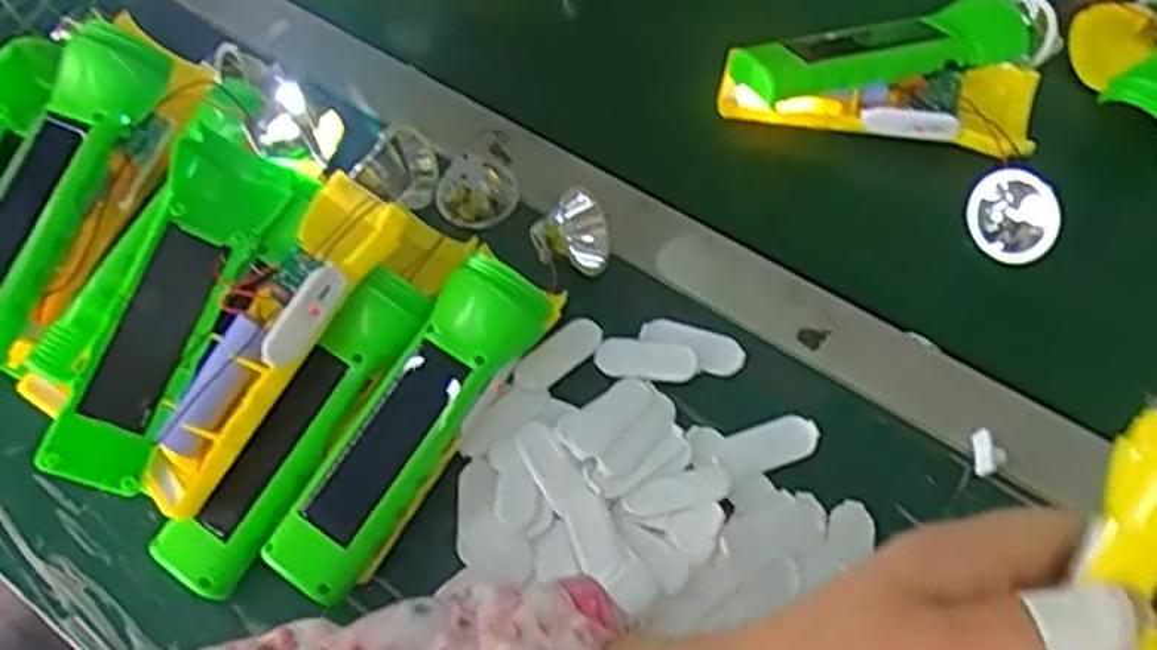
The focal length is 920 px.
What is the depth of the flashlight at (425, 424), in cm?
40.7
